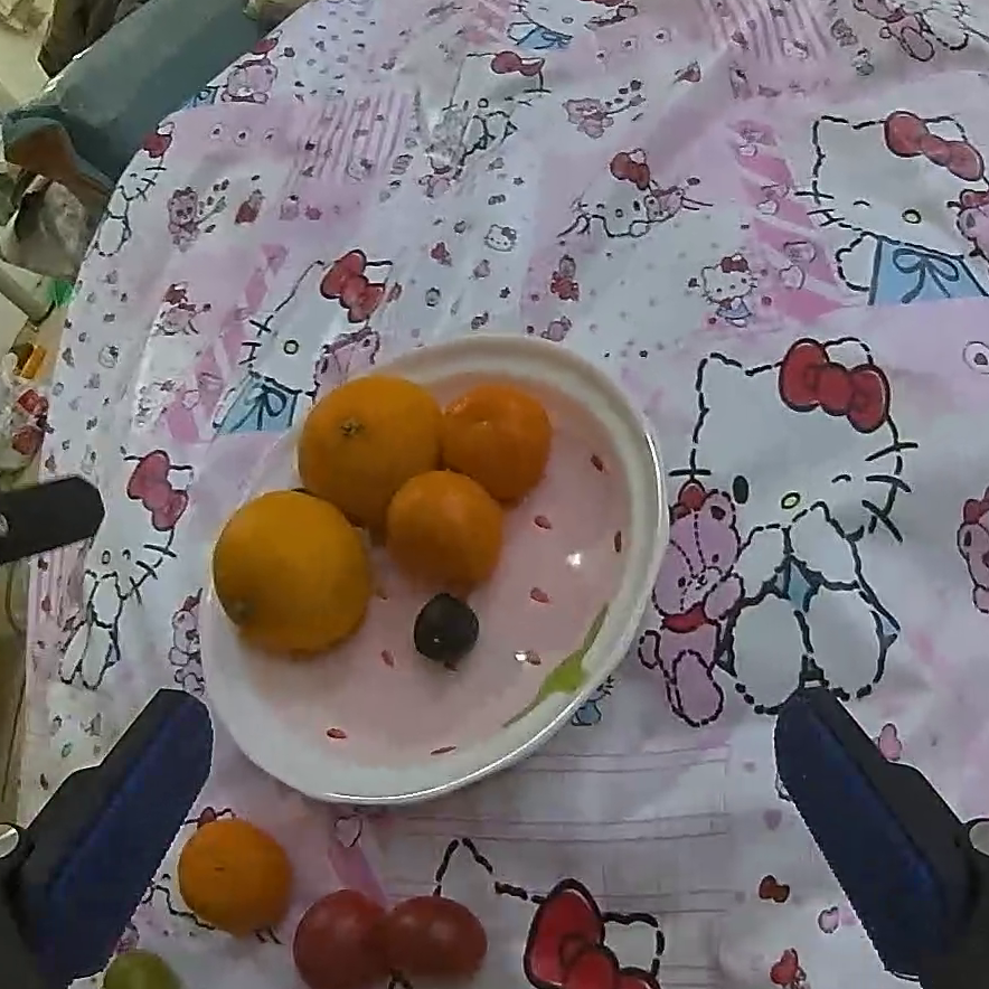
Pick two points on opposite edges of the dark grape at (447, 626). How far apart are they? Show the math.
Real size ≈ 2.4 cm
Edge pixels: (431, 661), (461, 600)
Apparent size = √((461 − 431)² + (661 − 600)²) = 68 px
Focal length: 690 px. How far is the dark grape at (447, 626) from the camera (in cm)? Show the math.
Distance from the camera = focal length × real size ÷ apparent size = 690 × 2.4 ÷ 68 = 24.4 cm
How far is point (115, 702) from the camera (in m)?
0.283
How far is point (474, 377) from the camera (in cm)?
29.3
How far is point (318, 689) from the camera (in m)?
0.258
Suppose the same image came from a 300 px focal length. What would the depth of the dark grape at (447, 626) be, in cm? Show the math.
Distance from the camera = focal length × real size ÷ apparent size = 300 × 2.4 ÷ 68 = 10.6 cm
